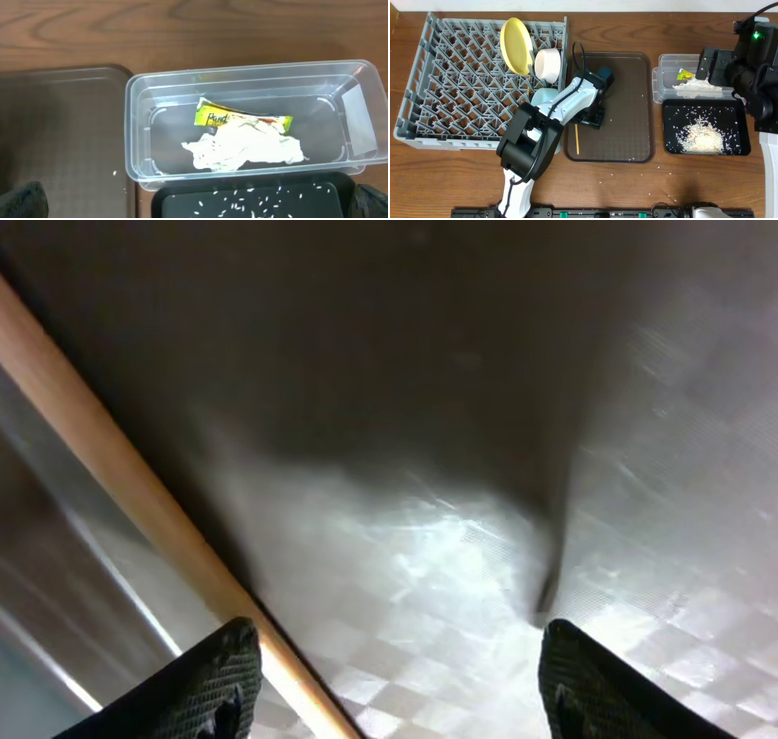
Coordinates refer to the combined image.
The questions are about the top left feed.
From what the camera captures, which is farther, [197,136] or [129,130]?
[197,136]

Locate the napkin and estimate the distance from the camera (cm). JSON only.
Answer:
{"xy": [244, 151], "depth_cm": 43.1}

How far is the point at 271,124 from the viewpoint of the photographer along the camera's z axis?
0.439m

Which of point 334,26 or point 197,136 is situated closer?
point 197,136

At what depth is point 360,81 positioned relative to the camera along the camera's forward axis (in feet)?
1.341

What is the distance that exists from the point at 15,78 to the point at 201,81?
1.024 ft

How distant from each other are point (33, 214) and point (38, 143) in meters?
0.418

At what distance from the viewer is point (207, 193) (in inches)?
17.19

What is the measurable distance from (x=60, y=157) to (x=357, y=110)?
1.412ft

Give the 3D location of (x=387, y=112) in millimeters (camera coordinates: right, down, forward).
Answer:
(231, 4, 364)

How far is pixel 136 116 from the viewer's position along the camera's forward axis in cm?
38.8

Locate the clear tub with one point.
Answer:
(367, 118)

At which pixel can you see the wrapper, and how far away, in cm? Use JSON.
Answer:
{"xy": [240, 119], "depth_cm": 44.2}

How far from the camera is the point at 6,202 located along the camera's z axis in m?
0.078

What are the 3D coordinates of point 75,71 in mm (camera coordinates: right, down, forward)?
(-194, -62, 498)

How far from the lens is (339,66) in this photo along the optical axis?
15.50 inches

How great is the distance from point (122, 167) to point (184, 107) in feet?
0.416

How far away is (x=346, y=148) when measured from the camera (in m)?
0.450

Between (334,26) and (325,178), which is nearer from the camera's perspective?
(325,178)

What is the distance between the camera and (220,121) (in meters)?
0.452
